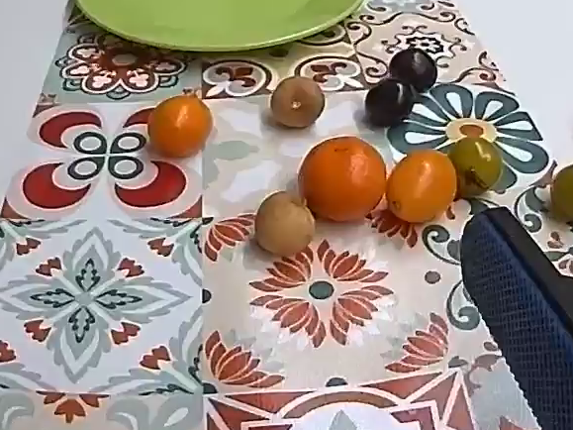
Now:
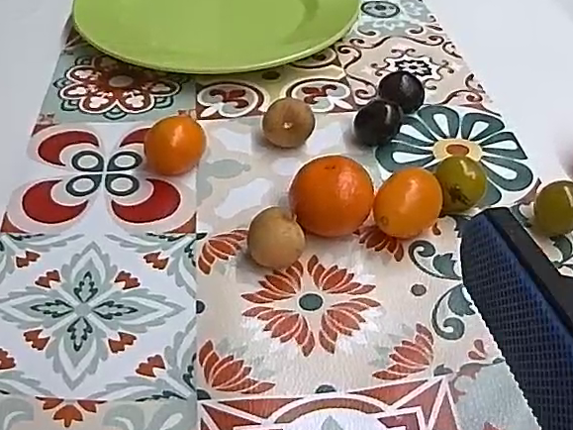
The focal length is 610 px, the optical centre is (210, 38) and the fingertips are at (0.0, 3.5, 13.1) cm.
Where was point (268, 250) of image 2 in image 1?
[277, 236]
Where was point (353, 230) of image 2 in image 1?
[365, 214]
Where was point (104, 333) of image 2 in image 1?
[107, 323]
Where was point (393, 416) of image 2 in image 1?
[406, 411]
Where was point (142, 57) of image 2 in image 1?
[146, 35]
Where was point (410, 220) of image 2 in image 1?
[423, 204]
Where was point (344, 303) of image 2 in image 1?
[356, 291]
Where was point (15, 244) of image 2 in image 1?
[15, 230]
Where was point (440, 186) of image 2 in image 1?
[455, 169]
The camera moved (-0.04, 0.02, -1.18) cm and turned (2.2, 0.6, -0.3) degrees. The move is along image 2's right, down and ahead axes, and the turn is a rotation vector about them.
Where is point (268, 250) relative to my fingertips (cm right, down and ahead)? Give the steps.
Match in image 1: (277, 236)
Lens distortion: too large to triangulate
Depth by eye ≈ 25.4 cm
Right of the camera ≈ 2.5 cm
Down from the camera ≈ 9.2 cm
From the fingertips = (right, down, depth) − fingertips = (2.5, 9.2, 25.4) − (0.0, 3.5, 13.1) = (2.5, 5.7, 12.3) cm
Between the fingers? no
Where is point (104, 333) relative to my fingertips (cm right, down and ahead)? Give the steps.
Match in image 1: (107, 323)
Lens distortion: too large to triangulate
Depth by eye ≈ 23.4 cm
Right of the camera ≈ -4.5 cm
Down from the camera ≈ 12.5 cm
From the fingertips = (right, down, depth) − fingertips = (-4.5, 12.5, 23.4) − (0.0, 3.5, 13.1) = (-4.5, 9.0, 10.3) cm
Between the fingers? no
